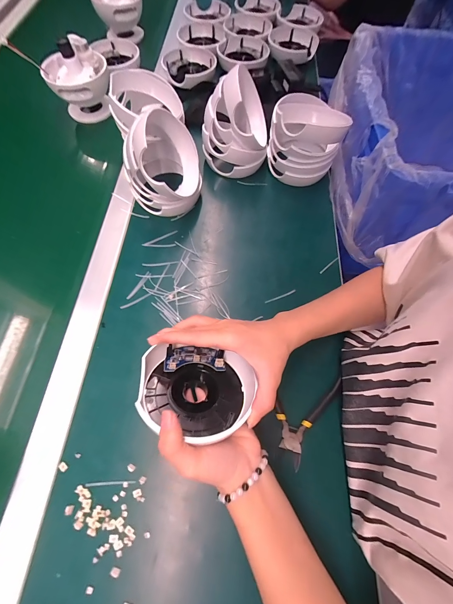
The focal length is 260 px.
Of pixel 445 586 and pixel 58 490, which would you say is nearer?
pixel 445 586

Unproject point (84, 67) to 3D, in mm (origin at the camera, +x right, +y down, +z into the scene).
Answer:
(-269, -446, 494)

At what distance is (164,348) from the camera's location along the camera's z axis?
0.895ft

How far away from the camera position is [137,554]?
26.2cm

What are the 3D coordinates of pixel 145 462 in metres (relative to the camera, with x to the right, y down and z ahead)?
(-0.092, 0.182, 0.295)

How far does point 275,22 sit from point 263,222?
62.9 cm

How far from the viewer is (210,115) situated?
41.4 centimetres

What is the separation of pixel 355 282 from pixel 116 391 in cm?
33.8

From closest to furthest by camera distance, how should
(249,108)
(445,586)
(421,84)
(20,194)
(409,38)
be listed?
(445,586) < (249,108) < (409,38) < (421,84) < (20,194)

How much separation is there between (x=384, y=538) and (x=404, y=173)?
39.9cm

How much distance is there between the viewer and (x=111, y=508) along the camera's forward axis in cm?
27.6

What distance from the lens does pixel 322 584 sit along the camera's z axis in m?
0.204

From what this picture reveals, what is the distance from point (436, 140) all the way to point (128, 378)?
3.066 feet

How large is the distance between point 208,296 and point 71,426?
23.4cm

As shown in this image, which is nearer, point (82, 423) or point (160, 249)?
point (82, 423)

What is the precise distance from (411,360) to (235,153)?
0.386 m

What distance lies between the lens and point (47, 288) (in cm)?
82.9

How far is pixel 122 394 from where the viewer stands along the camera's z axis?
324 millimetres

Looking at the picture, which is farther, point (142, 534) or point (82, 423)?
point (82, 423)

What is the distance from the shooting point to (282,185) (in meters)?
0.476

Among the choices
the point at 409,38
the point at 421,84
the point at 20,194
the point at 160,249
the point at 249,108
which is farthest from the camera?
the point at 20,194

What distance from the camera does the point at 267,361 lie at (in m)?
0.251

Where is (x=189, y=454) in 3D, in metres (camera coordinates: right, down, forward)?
(-0.028, 0.114, 0.195)
